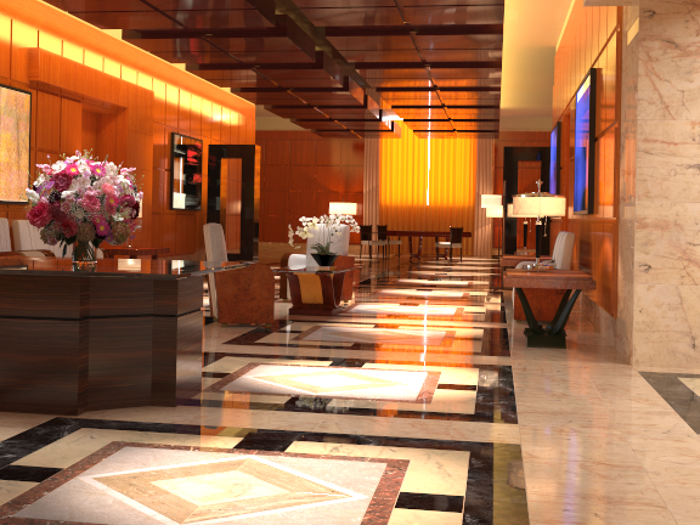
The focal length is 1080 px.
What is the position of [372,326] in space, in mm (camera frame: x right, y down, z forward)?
(212, 613, 10472)

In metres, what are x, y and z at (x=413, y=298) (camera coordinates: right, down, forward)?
(0.84, 0.47, 14.35)

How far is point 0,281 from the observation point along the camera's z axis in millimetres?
5475

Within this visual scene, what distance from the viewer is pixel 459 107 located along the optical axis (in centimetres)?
2162

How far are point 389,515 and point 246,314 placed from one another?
628 centimetres

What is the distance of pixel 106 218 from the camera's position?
19.6ft

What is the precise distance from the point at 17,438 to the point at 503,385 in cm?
321

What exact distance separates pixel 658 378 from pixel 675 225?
1.21m

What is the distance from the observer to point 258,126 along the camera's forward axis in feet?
110

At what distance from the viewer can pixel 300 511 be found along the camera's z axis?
3.84 m

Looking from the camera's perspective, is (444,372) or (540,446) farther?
(444,372)

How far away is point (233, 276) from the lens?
9.94 meters

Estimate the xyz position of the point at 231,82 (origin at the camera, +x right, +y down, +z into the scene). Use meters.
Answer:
(-1.98, -3.01, 17.79)

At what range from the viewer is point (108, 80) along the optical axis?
52.6 feet

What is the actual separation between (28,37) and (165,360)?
904cm

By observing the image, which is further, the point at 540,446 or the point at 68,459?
the point at 540,446

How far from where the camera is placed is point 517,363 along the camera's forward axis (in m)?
7.98

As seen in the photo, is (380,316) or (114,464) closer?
(114,464)

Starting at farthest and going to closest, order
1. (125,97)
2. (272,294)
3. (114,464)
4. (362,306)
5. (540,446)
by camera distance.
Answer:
(125,97) > (362,306) > (272,294) > (540,446) > (114,464)

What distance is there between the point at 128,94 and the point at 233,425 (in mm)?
12487

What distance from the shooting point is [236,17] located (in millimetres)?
11994

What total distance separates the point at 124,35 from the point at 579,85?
5715 mm

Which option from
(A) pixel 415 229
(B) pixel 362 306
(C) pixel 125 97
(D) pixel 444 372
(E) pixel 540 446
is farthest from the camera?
(A) pixel 415 229
